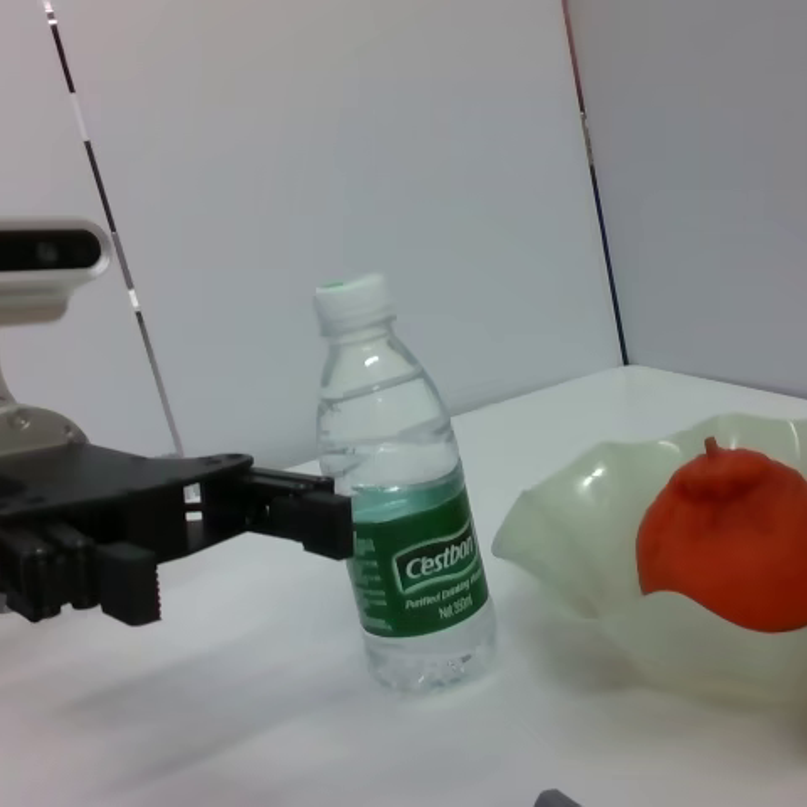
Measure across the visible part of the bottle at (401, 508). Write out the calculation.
True span ≈ 17.6 cm
Endpoints: (345, 282), (446, 685)
Apparent span = √((446 - 345)² + (685 - 282)²) = 415 px
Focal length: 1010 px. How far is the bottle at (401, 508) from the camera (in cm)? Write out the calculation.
Distance from the camera = focal length × true span / apparent span = 1010 × 17.6 / 415 = 42.8 cm
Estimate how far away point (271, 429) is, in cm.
85.0
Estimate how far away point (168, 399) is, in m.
0.820
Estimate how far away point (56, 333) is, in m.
0.775
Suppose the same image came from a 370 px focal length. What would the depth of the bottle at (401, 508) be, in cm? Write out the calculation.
Distance from the camera = focal length × true span / apparent span = 370 × 17.6 / 415 = 15.7 cm
